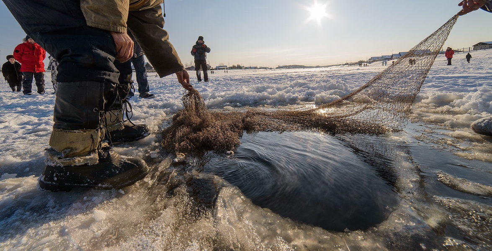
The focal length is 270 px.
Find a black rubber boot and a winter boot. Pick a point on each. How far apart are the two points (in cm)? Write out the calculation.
Black rubber boot: pixel (95, 173), depth ≈ 86.6 cm
Winter boot: pixel (85, 142), depth ≈ 86.9 cm
Offset across the image ≈ 10.7 cm
Depth offset = 86.9 - 86.6 = 0.3 cm
Distance = √(offset across the image² + depth offset²) = √(10.7² + 0.3²) = 10.7 cm
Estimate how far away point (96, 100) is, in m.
0.850
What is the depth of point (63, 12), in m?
0.821
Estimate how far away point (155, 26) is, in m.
1.154
